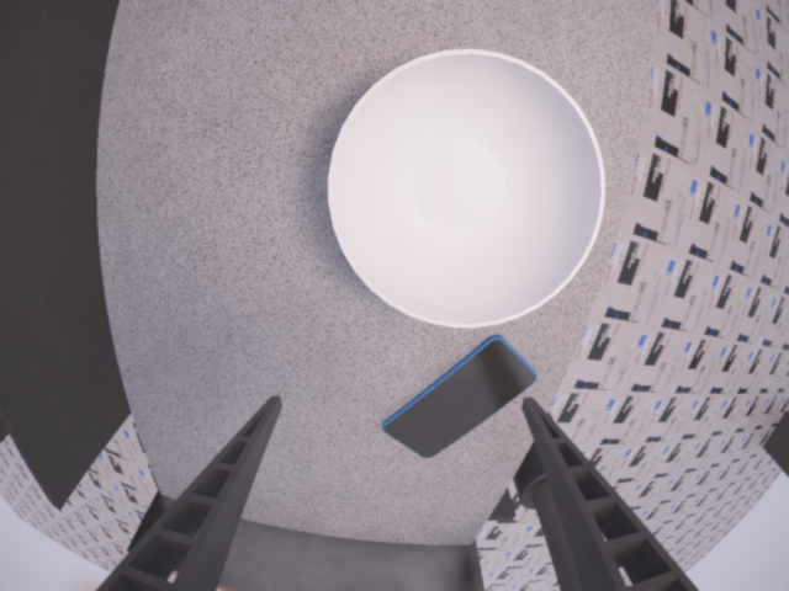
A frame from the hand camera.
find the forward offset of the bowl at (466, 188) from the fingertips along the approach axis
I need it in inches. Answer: Around 6.7 inches.
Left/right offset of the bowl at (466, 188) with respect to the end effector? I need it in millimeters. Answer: Right 50 millimeters.
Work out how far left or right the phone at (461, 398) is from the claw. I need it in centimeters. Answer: Right 6.0 centimeters.
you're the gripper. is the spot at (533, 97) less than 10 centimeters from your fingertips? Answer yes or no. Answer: No.
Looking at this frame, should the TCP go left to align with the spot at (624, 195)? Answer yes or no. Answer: No.
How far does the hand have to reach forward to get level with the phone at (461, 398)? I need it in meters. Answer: Around 0.175 meters.
